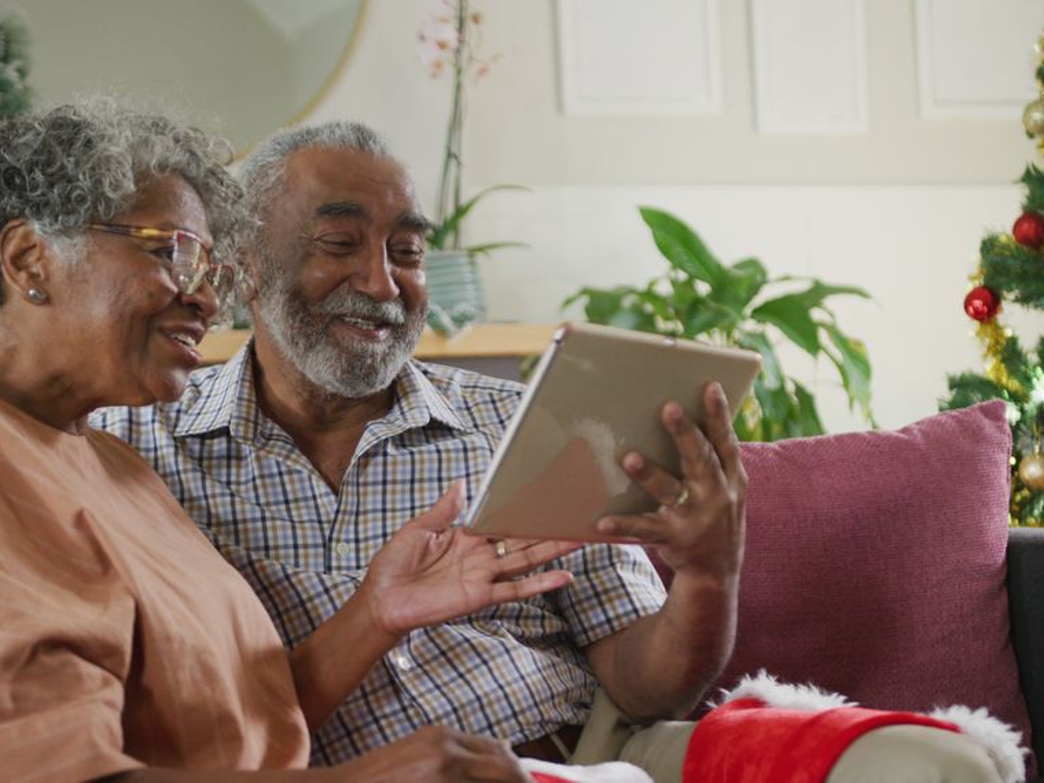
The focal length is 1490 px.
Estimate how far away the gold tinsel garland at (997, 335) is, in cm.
286.9
